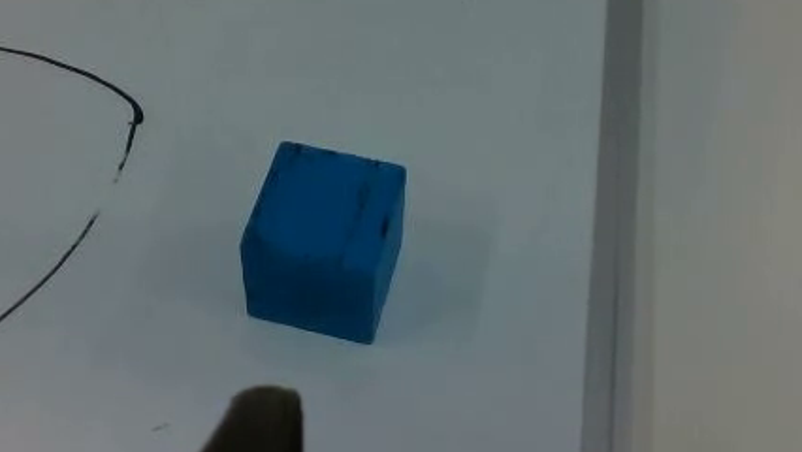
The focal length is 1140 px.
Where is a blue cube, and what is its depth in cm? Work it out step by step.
Location: (322, 243)
Edges: (300, 329), (344, 153)
Apparent span = sqrt((344 - 300)^2 + (329 - 153)^2) = 181 px
Physical span ≈ 6.7 cm
Distance = focal length * physical span / apparent span = 1140 * 6.7 / 181 = 42.2 cm
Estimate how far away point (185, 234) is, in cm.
45.6
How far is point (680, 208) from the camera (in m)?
0.464
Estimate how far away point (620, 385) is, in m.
0.412
